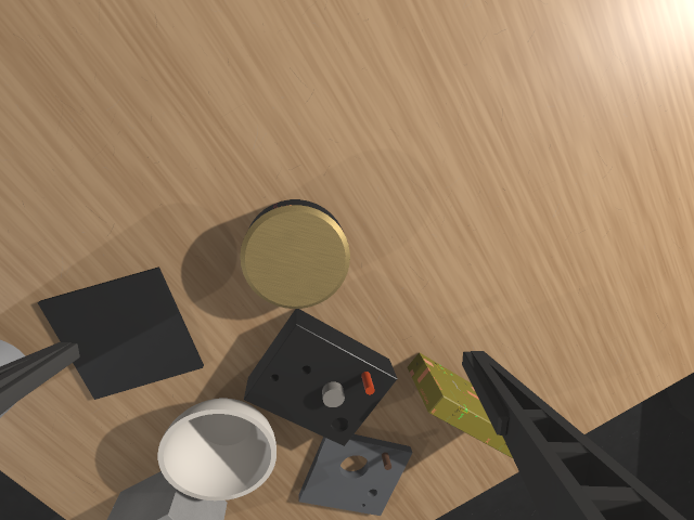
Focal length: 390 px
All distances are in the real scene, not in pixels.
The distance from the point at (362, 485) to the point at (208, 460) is 161 millimeters.
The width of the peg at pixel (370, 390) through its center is 8 millimeters.
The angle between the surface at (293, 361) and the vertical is 90 deg.
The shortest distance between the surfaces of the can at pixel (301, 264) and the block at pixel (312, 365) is 13 millimeters.
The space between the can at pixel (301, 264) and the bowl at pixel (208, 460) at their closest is 98 millimeters.
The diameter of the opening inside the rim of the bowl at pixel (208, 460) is 91 millimeters.
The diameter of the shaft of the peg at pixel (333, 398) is 19 millimeters.
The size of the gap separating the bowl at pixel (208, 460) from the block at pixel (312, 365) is 6 millimeters.
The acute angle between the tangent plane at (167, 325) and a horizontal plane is 0 deg.
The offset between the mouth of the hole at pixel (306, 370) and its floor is 8 millimeters.
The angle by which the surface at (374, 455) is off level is 1 deg.
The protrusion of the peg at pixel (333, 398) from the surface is 10 millimeters.
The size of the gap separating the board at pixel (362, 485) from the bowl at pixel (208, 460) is 53 millimeters.
